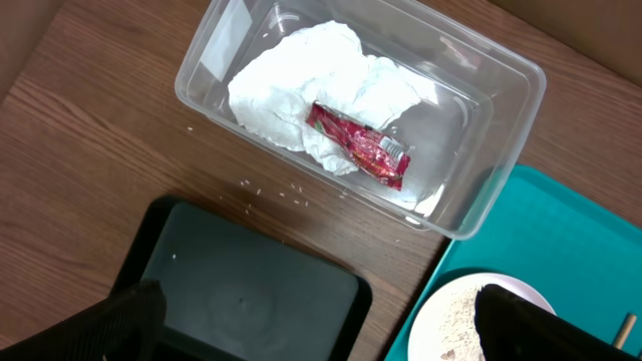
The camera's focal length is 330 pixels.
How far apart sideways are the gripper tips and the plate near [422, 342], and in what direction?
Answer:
right: 120 mm
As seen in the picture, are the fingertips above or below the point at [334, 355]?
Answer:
above
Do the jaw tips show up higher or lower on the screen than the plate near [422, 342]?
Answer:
higher
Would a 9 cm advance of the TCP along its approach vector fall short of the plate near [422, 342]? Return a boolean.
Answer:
true
